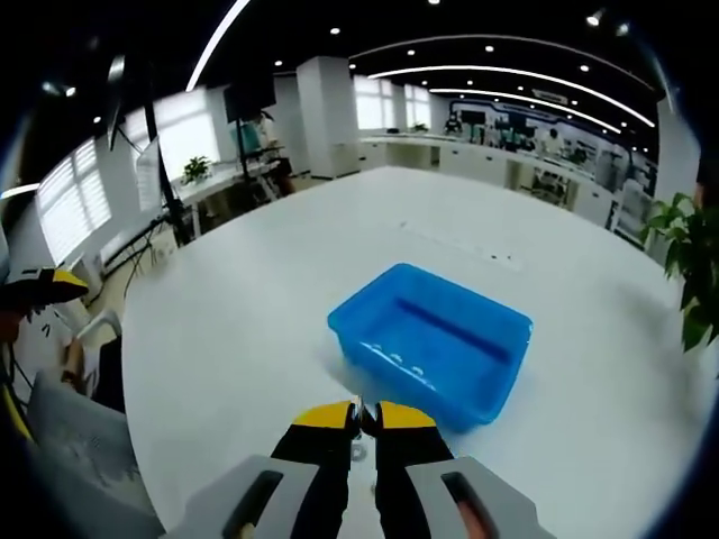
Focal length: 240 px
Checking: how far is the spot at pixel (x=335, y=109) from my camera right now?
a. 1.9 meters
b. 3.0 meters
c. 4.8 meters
b
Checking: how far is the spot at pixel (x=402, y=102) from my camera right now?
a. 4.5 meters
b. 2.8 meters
a
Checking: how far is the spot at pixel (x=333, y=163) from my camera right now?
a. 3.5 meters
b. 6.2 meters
a
